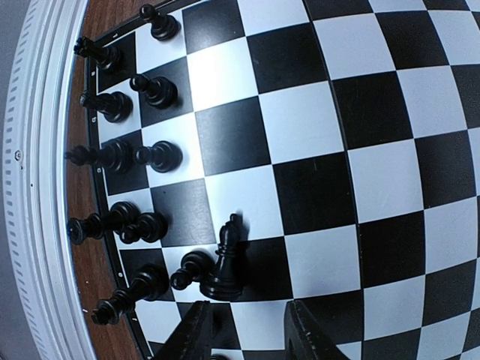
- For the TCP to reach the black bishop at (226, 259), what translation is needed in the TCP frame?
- left 0.009 meters / up 0.011 meters / forward 0.023 meters
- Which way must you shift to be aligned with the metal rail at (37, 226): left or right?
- left
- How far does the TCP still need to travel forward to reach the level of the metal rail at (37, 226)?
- 0.082 meters
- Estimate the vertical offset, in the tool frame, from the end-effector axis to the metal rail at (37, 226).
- down 0.024 meters
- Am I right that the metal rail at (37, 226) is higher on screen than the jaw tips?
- yes
